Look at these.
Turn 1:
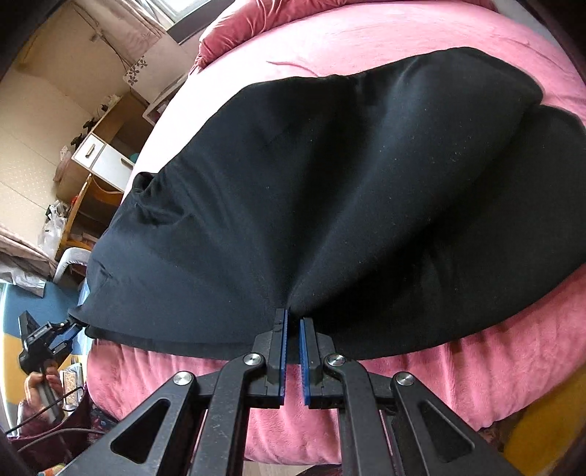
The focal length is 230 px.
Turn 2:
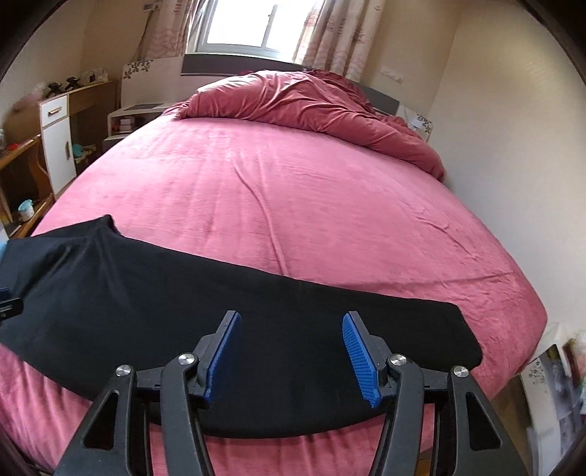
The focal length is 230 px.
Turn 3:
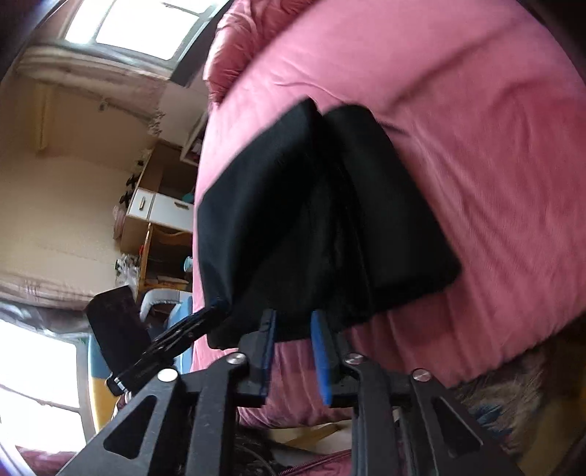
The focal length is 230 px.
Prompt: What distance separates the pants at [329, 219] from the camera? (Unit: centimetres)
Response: 16.5cm

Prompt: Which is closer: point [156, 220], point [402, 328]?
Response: point [402, 328]

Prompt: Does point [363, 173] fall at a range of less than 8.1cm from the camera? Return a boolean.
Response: false

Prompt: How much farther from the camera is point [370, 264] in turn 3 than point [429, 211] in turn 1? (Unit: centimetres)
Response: 4.6cm

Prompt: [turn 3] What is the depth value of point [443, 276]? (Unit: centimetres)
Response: 13.0cm

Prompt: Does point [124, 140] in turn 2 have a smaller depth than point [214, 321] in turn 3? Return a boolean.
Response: false

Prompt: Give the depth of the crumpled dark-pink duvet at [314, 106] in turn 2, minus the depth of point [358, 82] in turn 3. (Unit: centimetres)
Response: 77.6cm

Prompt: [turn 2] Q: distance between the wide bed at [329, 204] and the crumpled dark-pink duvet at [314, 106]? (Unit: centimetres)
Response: 84.5cm

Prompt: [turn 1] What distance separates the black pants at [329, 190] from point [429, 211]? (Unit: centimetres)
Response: 6.8cm

